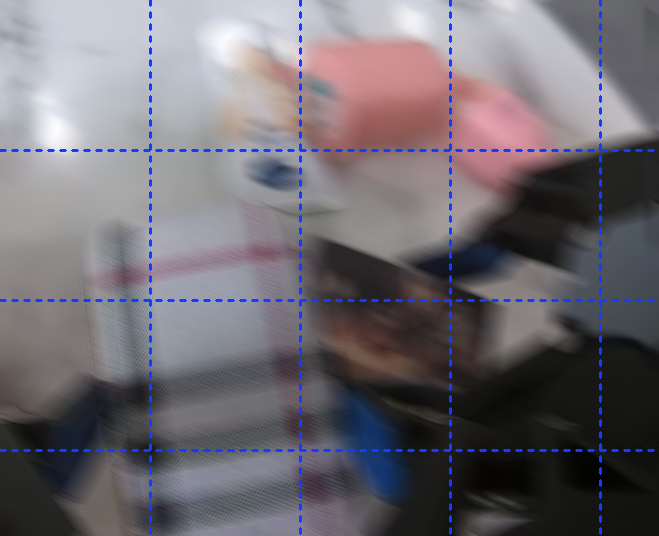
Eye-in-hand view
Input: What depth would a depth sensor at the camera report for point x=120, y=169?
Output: 26.8 cm, roughly.
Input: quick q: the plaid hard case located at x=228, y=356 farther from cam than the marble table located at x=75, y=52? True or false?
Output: false
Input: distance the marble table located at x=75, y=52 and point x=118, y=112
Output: About 5.7 cm, straight-line.
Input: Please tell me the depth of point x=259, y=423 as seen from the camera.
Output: About 13.5 cm from the camera.
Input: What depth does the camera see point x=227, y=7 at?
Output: The camera is 33.6 cm from point x=227, y=7.
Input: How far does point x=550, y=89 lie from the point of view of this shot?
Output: 38.5 cm.
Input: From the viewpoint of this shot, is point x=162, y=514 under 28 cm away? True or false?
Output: true
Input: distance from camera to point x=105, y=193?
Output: 26.2 cm, roughly.
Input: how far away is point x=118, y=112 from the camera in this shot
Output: Looks like 28.2 cm.
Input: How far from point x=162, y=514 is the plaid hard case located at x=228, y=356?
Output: Around 4.3 cm, point to point.
